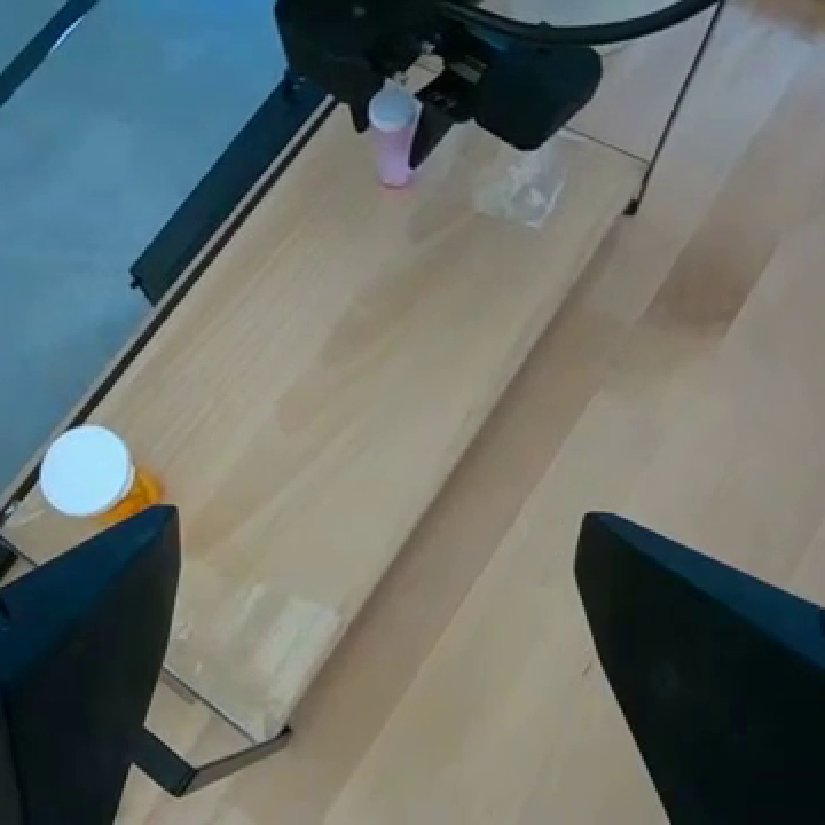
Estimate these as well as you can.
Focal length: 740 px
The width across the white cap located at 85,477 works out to 5 cm.
